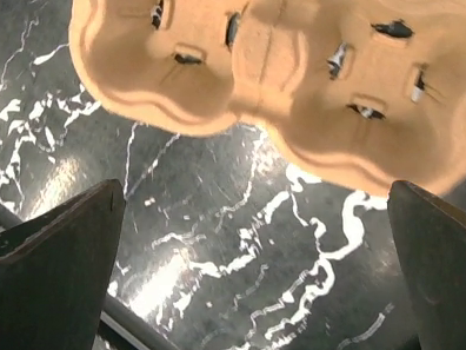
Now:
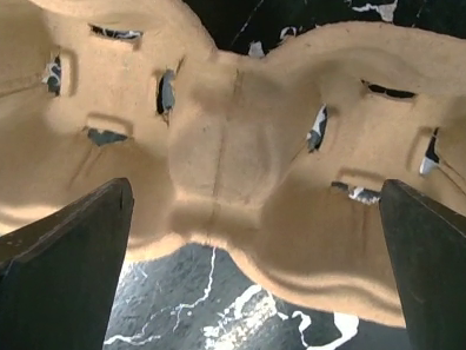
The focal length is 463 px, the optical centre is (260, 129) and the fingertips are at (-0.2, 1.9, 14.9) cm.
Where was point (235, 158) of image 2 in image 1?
[276, 55]
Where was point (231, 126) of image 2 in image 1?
[276, 31]
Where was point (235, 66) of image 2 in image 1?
out of view
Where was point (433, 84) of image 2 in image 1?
[411, 7]
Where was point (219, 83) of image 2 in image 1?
[270, 3]
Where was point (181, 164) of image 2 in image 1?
[240, 59]
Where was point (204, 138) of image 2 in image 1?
[257, 39]
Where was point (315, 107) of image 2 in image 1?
[337, 42]
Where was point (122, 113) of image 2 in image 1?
[201, 44]
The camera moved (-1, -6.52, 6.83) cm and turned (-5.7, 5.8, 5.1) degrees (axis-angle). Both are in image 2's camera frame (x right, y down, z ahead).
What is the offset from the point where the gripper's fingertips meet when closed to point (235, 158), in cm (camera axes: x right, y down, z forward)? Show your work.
Same point in image 1: (276, 55)
Lens distortion: small
With the camera's turn undone = (276, 55) rotated by (5.7, -5.8, -5.1) degrees = (220, 8)
Parallax in y = 8 - 158 = -150 px
Pixels from centre = 8 - 129 = -121 px
Depth = (focal length * move down - pixels from centre * move ahead) / parallax = (463 * (-6.52) - (-121) * 6.83) / (-150) = (-3018.76 - (-826.43)) / (-150) = -2192.33 / (-150) = 14.6 cm
Right of the camera = (x - centre x) * depth / focal length = (235 - 260) * 14.6 / 463 = -0.8 cm
Down from the camera = (y - centre y) * depth / focal length = (158 - 129) * 14.6 / 463 = 0.9 cm
Offset = (right, down, depth) - fingertips = (-0.8, 0.9, 14.6) - (-0.2, 1.9, 14.9) = (-0.6, -1.0, -0.3) cm
Between the fingers? maybe
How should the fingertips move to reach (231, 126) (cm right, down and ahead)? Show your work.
Same point in image 1: (276, 31)
Lens distortion: small
With the camera's turn undone = (276, 31) rotated by (5.7, -5.8, -5.1) degrees = (218, -18)
Parallax in y = -18 - 126 = -144 px
Pixels from centre = -18 - 129 = -147 px
Depth = (focal length * move down - pixels from centre * move ahead) / parallax = (463 * (-6.52) - (-147) * 6.83) / (-144) = (-3018.76 - (-1004.01)) / (-144) = -2014.75 / (-144) = 14.0 cm
Right of the camera = (x - centre x) * depth / focal length = (231 - 260) * 14.0 / 463 = -0.9 cm
Down from the camera = (y - centre y) * depth / focal length = (126 - 129) * 14.0 / 463 = -0.1 cm
Offset = (right, down, depth) - fingertips = (-0.9, -0.1, 14.0) - (-0.2, 1.9, 14.9) = (-0.7, -2.0, -0.9) cm
Between the fingers? no
